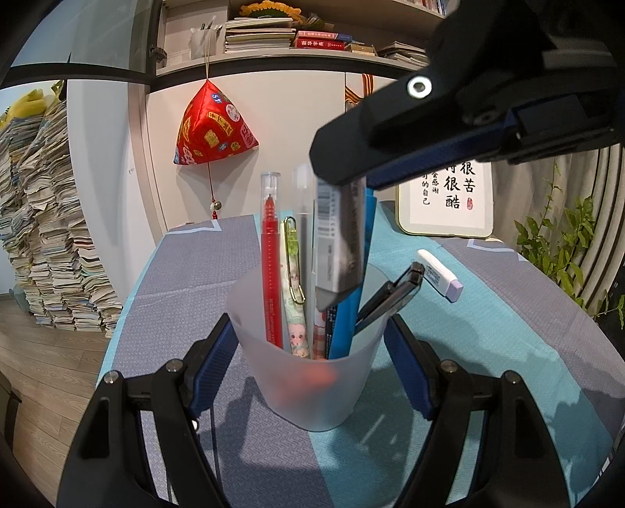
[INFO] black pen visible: Yes.
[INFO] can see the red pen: Yes.
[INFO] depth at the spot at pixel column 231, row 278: 26.2 cm.
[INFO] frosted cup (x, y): column 313, row 371
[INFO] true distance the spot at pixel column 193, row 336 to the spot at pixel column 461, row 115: 22.9 cm.
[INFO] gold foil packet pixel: Not in this picture.
